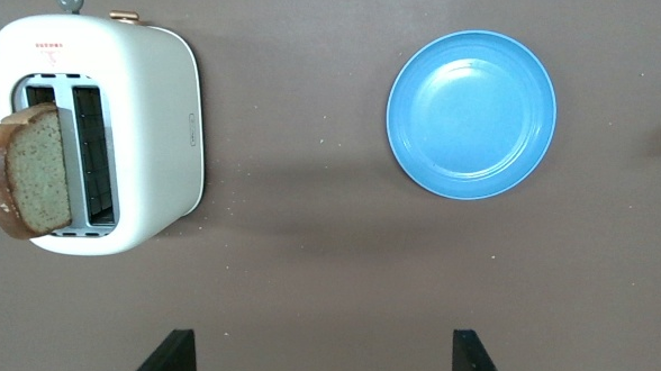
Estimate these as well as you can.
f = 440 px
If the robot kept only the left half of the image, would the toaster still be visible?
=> yes
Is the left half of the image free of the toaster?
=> no
